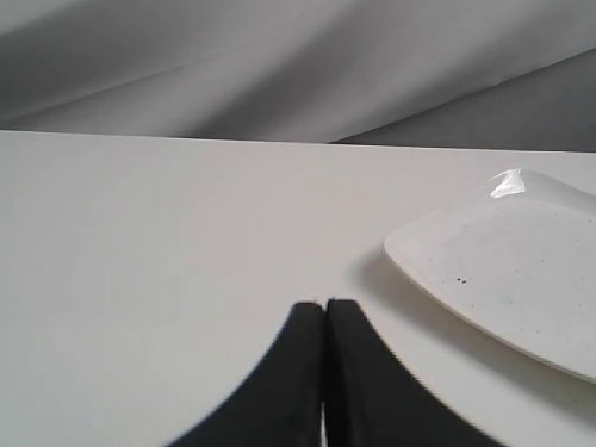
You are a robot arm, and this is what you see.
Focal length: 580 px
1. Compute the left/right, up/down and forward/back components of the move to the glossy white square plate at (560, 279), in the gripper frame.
176 millimeters to the right, then 129 millimeters down, then 290 millimeters forward
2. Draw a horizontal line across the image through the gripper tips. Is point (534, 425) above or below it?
Below
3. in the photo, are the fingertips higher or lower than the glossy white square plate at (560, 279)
Lower
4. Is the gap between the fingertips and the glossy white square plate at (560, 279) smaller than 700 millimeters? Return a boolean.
True
